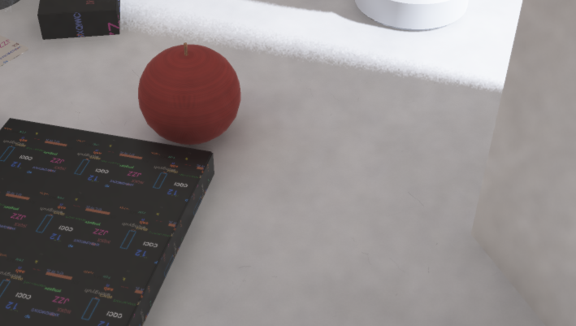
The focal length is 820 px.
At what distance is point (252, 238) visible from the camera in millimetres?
581

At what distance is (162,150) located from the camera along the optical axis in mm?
619

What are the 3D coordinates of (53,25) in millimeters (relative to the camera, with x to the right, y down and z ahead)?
(-218, -128, 766)

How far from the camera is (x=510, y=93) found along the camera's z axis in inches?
19.56

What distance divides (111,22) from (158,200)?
0.261 m

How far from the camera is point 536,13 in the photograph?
45.5 cm

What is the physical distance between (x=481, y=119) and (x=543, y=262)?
20.3 cm

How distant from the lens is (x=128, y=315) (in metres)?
0.501

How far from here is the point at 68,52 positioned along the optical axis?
759mm

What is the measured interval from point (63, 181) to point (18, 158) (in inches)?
1.84

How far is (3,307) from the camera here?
50.4 cm

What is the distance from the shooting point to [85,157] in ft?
2.009

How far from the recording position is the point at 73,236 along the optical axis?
551mm

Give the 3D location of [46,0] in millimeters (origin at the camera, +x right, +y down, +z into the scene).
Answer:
(-227, -153, 775)

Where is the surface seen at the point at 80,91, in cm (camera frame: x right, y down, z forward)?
(-17.9, -6.2, 71.3)

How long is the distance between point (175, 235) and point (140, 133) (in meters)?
0.138
